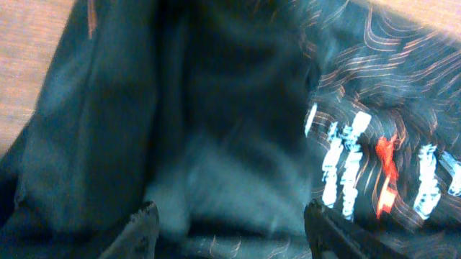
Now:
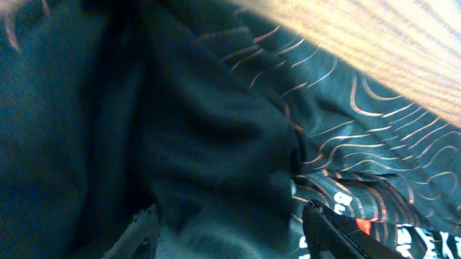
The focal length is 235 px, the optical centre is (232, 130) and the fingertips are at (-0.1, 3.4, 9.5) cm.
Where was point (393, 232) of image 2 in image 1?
[416, 155]
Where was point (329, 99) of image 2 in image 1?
[345, 30]
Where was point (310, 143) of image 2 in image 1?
[326, 64]
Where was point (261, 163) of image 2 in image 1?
[280, 78]
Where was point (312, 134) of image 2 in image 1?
[327, 57]
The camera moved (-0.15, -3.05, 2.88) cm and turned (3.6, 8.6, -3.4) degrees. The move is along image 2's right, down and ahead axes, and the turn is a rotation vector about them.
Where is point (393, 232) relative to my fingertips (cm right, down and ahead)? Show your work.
In image 1: (416, 155)
Lens distortion: small
With the camera's turn undone = (416, 155) rotated by (-3.6, -8.6, 3.4) degrees = (364, 176)
Shift in y = 176 - 232 = -56 px
Pixels from centre = 176 - 130 = 46 px
Depth = (focal length * move down - pixels from centre * move ahead) / shift = (235 * (-3.05) - 46 * 2.88) / (-56) = (-716.75 - 132.48) / (-56) = -849.23 / (-56) = 15.2 cm
Right of the camera ≈ 10.6 cm
Down from the camera ≈ 6.7 cm
From the fingertips = (right, down, depth) - fingertips = (10.6, 6.7, 15.2) - (-0.1, 3.4, 9.5) = (10.7, 3.3, 5.7) cm
Between the fingers? no
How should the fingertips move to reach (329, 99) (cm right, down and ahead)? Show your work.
In image 1: (345, 30)
Lens distortion: small
With the camera's turn undone = (345, 30) rotated by (-3.6, -8.6, 3.4) degrees = (307, 57)
Shift in y = 57 - 99 = -42 px
Pixels from centre = 57 - 130 = -73 px
Depth = (focal length * move down - pixels from centre * move ahead) / shift = (235 * (-3.05) - (-73) * 2.88) / (-42) = (-716.75 - (-210.24)) / (-42) = -506.51 / (-42) = 12.1 cm
Right of the camera = (x - centre x) * depth / focal length = (329 - 232) * 12.1 / 235 = 5.0 cm
Down from the camera = (y - centre y) * depth / focal length = (99 - 130) * 12.1 / 235 = -1.6 cm
From the fingertips = (right, down, depth) - fingertips = (5.0, -1.6, 12.1) - (-0.1, 3.4, 9.5) = (5.1, -5.0, 2.6) cm
Between the fingers? no
